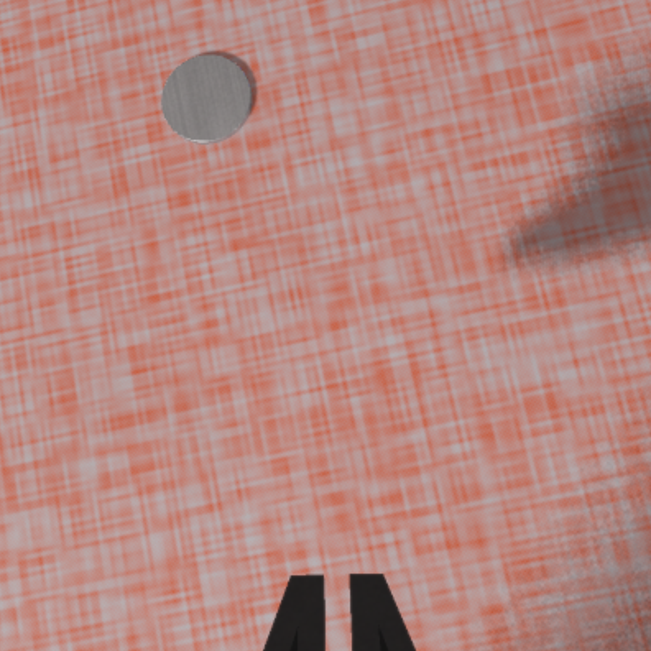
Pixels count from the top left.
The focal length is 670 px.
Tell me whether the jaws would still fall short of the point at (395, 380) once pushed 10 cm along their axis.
no
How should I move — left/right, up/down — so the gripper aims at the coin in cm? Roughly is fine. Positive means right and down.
(-3, -5)
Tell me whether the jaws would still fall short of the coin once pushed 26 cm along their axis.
no
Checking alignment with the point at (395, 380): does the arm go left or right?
right
